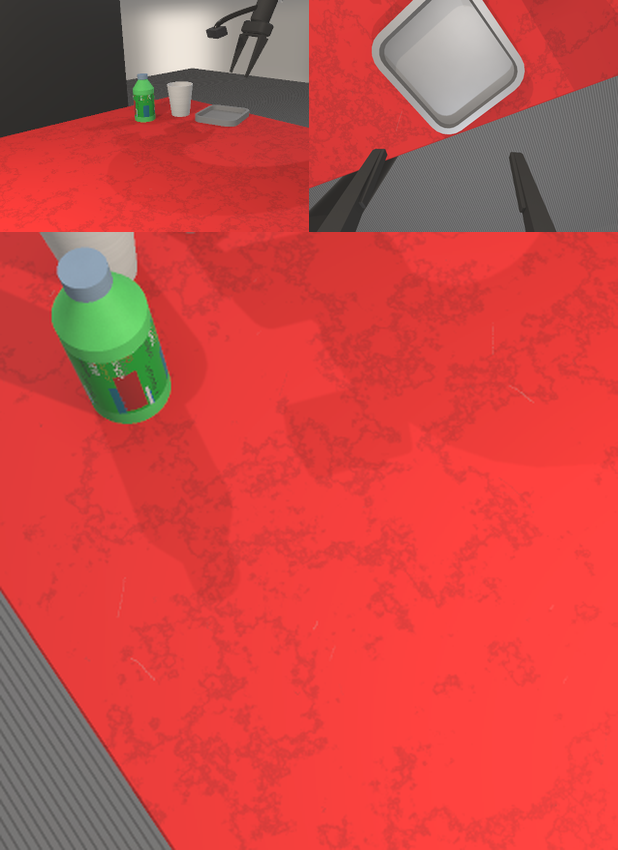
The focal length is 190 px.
<question>What is the true 3D distance from the tray at (448, 61) to point (437, 149)?
(a) 73.0 inches
(b) 40.7 inches</question>
<answer>b</answer>
<question>What is the true 3D distance from point (529, 133) to point (440, 29)?
(a) 42.5 inches
(b) 109.7 inches
(c) 68.3 inches</question>
<answer>a</answer>
<question>What is the true 3D distance from point (545, 19) to point (384, 128)?
(a) 19.3 inches
(b) 4.1 inches
(c) 8.9 inches</question>
<answer>c</answer>
<question>What is the true 3D distance from point (485, 169) to point (585, 140)?
(a) 25.6 inches
(b) 13.7 inches
(c) 7.3 inches
(d) 47.9 inches</question>
<answer>a</answer>
<question>What's the range from the camera to point (585, 140)?
(a) 23.1 inches
(b) 47.0 inches</question>
<answer>b</answer>
<question>between the tray at (448, 61) and point (485, 169) which is further from camera
(a) point (485, 169)
(b) the tray at (448, 61)</question>
<answer>a</answer>
<question>Work out how far point (437, 149) is from the camera's viewpoint.
(a) 23.2 inches
(b) 47.3 inches
(c) 11.4 inches</question>
<answer>b</answer>
<question>Does point (384, 128) fall at a range of less than 6 inches from the camera?
(a) No
(b) Yes</question>
<answer>a</answer>
